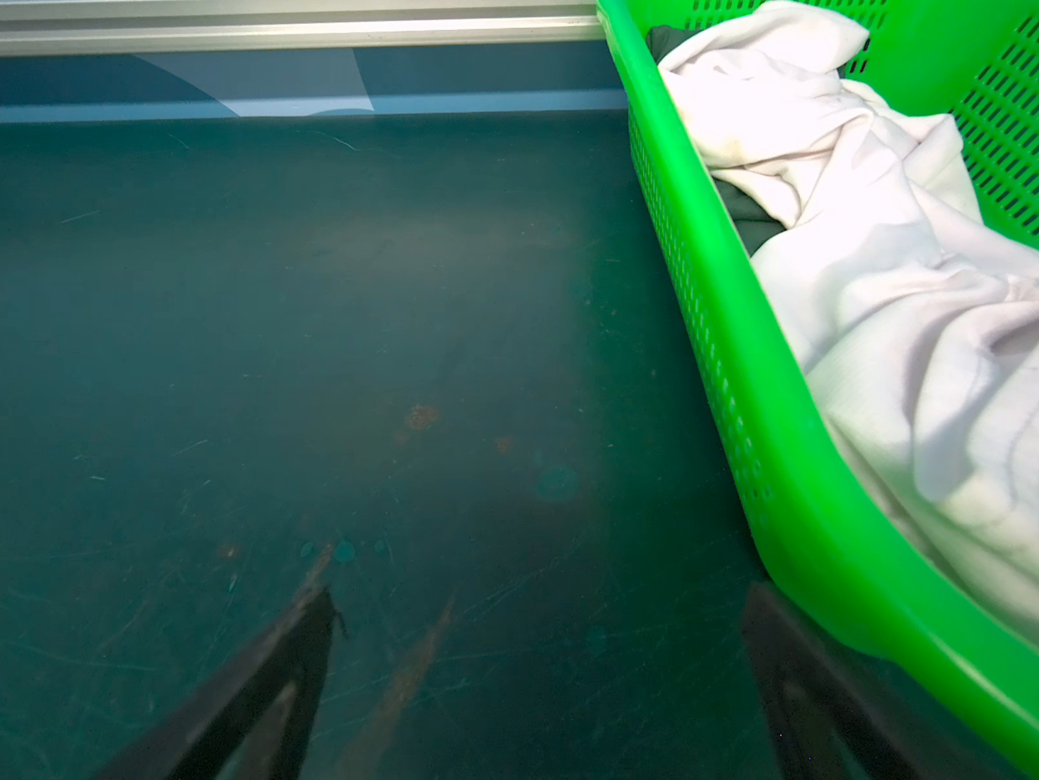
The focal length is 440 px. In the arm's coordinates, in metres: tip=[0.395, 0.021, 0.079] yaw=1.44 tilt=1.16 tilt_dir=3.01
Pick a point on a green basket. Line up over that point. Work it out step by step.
Green basket: at (1036, 69)
Where the gripper would land: (523, 671)
Gap right in the picture ~ 0.289 m
Gap up in the picture ~ 0.254 m
Picture right, in the arm's axes = (cos(yaw), sin(yaw)) = (cos(1.44), sin(1.44)) = (0.130, 0.991)
Picture up, in the arm's axes = (-sin(yaw), cos(yaw)) = (-0.991, 0.130)
Move = gap right * picture right + gap up * picture up = 0.289 * (0.130, 0.991) + 0.254 * (-0.991, 0.130) = (-0.214, 0.319) m
Target = tip + move = (0.395, 0.021) + (-0.214, 0.319) = (0.181, 0.340) m
Length of the move = sqrt((-0.214)**2 + 0.319**2) = 0.384 m
Lined up to begin with (within 0.02 m)? 0.384 >= 0.02, so no
